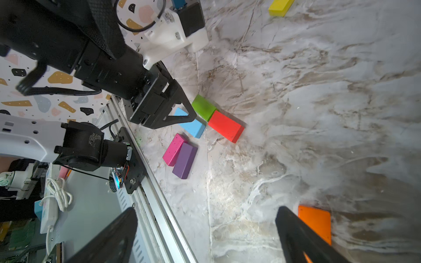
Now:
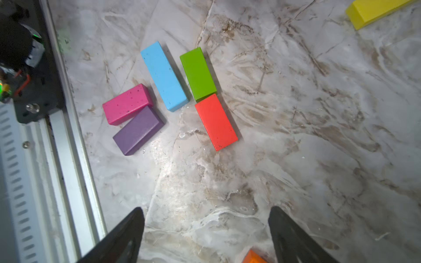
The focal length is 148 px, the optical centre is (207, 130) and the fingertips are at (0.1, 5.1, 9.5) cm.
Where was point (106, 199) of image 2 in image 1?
[181, 219]
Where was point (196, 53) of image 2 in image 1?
[198, 98]
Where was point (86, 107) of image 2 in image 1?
[156, 166]
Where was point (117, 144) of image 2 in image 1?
[176, 175]
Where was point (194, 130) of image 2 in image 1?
[215, 140]
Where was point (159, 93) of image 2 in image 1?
[188, 132]
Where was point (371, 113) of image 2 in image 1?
[331, 44]
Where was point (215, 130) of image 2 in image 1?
[227, 131]
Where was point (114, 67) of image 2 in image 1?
[163, 136]
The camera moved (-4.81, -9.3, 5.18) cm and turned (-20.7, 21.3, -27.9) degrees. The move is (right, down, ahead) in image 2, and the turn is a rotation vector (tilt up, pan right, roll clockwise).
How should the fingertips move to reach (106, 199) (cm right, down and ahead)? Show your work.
Match in image 1: (181, 219)
Lens distortion: small
With the camera's turn undone = (181, 219) rotated by (20.7, -21.3, 27.9) degrees = (96, 132)
Disparity in y = 132 − 199 = -67 px
Pixels from centre = 132 − 130 = 2 px
Depth = (focal length × move down − pixels from centre × move ahead) ÷ disparity = (148 × (-9.3) − 2 × 5.18) ÷ (-67) = (-1376.4 − 10.36) ÷ (-67) = -1386.76 ÷ (-67) = 20.7 cm
Right of the camera ≈ -14.2 cm
Down from the camera ≈ 9.1 cm
From the fingertips = (right, down, depth) − fingertips = (-14.2, 9.1, 20.7) − (0.1, 5.1, 9.5) = (-14.3, 4.0, 11.2) cm
Between the fingers? no
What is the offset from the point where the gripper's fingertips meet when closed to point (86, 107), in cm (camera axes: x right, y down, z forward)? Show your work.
Match in image 1: (156, 166)
Lens distortion: small, but non-square pixels can throw off triangulation
Estimated depth ≈ 21.4 cm
Right of the camera ≈ -17.5 cm
Down from the camera ≈ -3.1 cm
From the fingertips = (right, down, depth) − fingertips = (-17.5, -3.1, 21.4) − (0.1, 5.1, 9.5) = (-17.6, -8.2, 11.9) cm
Between the fingers? no
